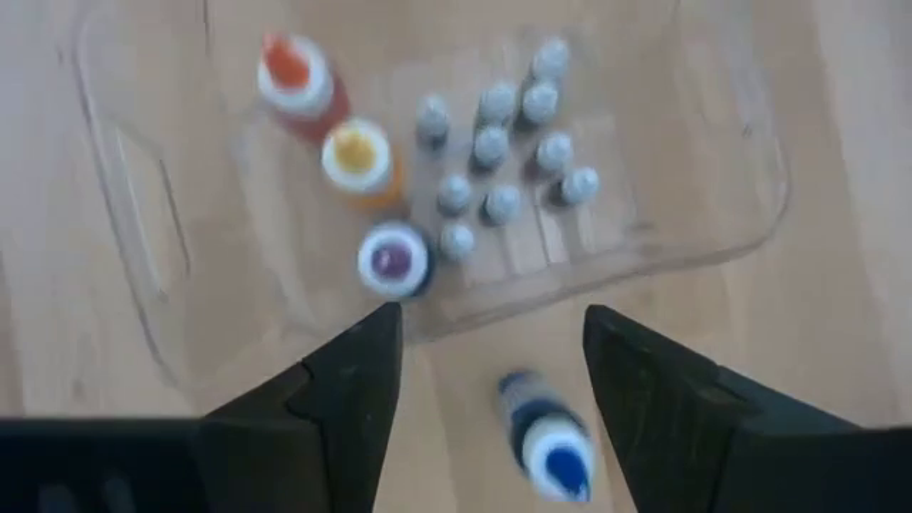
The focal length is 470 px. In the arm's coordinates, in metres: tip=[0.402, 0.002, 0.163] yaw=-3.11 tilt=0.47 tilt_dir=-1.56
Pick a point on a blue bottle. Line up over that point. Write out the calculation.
Blue bottle: at (549, 435)
Spot straight below the gripper: (471, 319)
Offset right in the picture ≈ 0.029 m
Offset up in the picture ≈ -0.045 m
Picture right, in the arm's axes = (cos(yaw), sin(yaw)) = (cos(-3.11), sin(-3.11)) = (-1.000, -0.032)
Picture up, in the arm's axes = (-sin(yaw), cos(yaw)) = (0.032, -1.000)
Move = offset right × picture right + offset up × picture up = 0.029 × (-1.000, -0.032) + (-0.045) × (0.032, -1.000) = (-0.030, 0.044) m
Target = tip + move = (0.402, 0.002) + (-0.030, 0.044) = (0.372, 0.046) m
Length of the move = √((-0.030)² + 0.044²) = 0.053 m
Lined up to begin with (within 0.02 m)? 0.053 ≥ 0.02, so no
